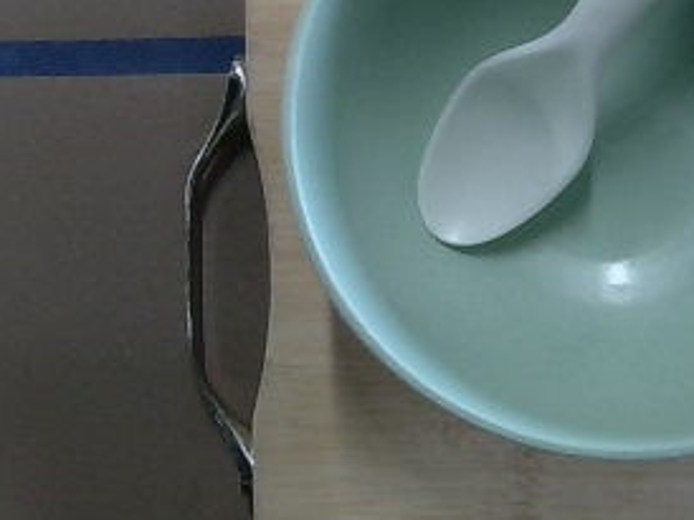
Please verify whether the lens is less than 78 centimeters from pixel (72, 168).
Yep.
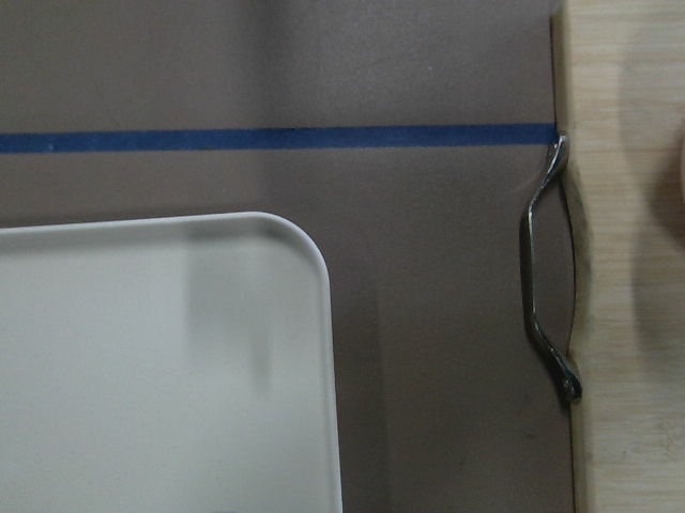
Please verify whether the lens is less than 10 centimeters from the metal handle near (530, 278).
Nope.
